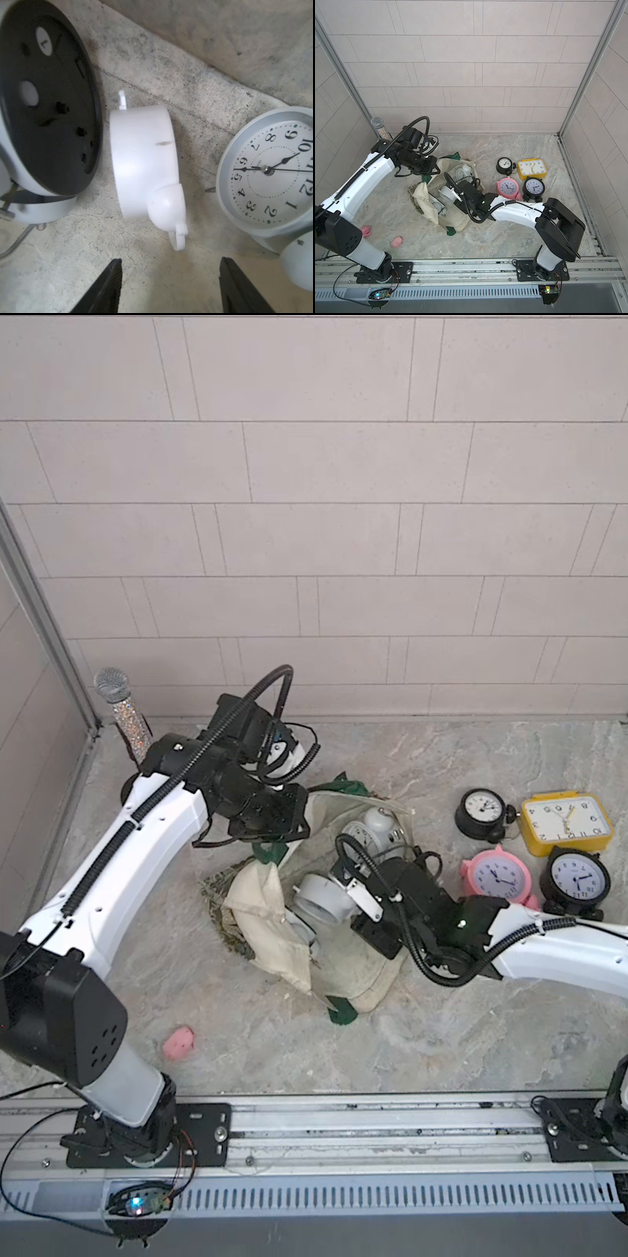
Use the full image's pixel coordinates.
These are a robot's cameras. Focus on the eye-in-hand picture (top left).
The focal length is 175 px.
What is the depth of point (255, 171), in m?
0.157
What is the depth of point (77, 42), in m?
0.134
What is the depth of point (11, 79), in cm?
8.4
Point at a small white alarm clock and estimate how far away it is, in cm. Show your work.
Pixel: (144, 159)
Edges: (114, 176), (178, 166)
Span in pixels = √((178 − 114)² + (176 − 166)²) = 65 px
Real span ≈ 4.1 cm
Depth = focal length × real span / span in pixels = 175 × 4.1 / 65 = 11.0 cm
